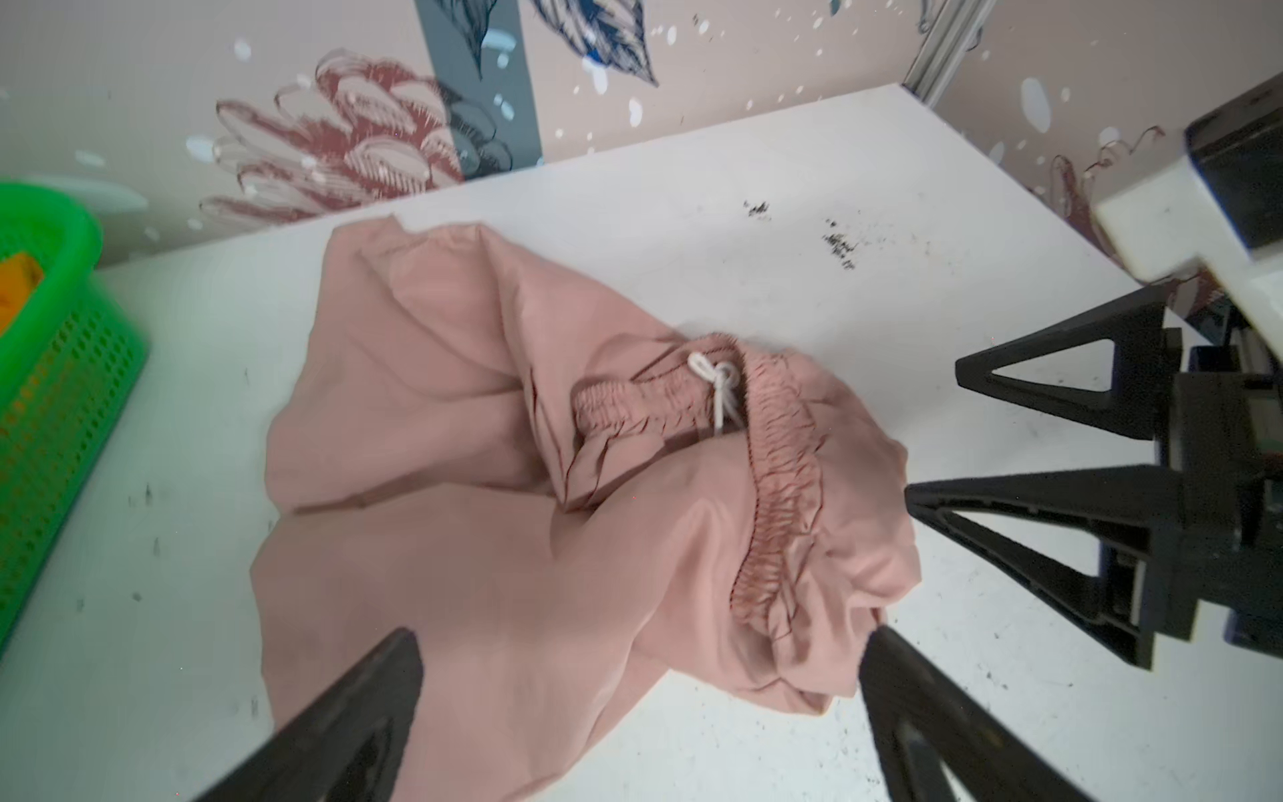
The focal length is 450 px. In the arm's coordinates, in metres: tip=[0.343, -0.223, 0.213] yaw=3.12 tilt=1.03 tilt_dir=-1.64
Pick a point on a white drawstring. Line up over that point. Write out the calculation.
White drawstring: pixel (719, 374)
Spot straight below the gripper: (607, 676)
Offset right in the picture ≈ 0.072 m
Offset up in the picture ≈ 0.170 m
Picture right, in the arm's axes = (cos(yaw), sin(yaw)) = (cos(3.12), sin(3.12)) = (-1.000, 0.022)
Picture up, in the arm's axes = (-sin(yaw), cos(yaw)) = (-0.022, -1.000)
Move = offset right × picture right + offset up × picture up = 0.072 × (-1.000, 0.022) + 0.170 × (-0.022, -1.000) = (-0.076, -0.168) m
New position = tip + move = (0.343, -0.223) + (-0.076, -0.168) = (0.267, -0.391) m
Distance to move = √((-0.076)² + (-0.168)²) = 0.184 m
Lined up before moving (within 0.02 m)? 0.184 ≥ 0.02, so no
